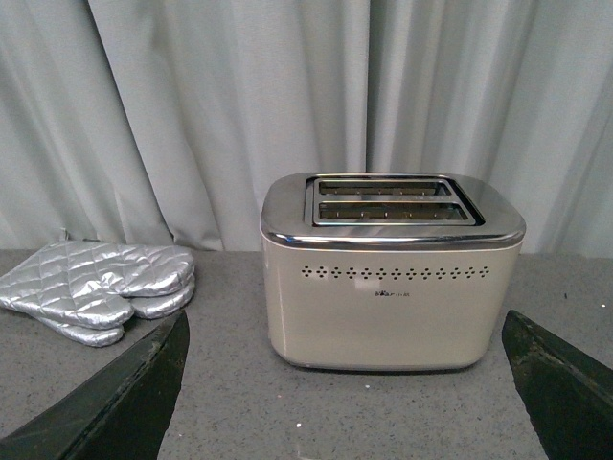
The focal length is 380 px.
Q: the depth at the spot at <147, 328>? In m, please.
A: 0.485 m
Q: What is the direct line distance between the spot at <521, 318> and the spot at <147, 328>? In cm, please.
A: 47.9 cm
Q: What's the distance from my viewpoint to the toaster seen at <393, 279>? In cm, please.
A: 34.3 cm
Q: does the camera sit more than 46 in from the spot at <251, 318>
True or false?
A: false
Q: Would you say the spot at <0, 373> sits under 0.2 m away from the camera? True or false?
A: false
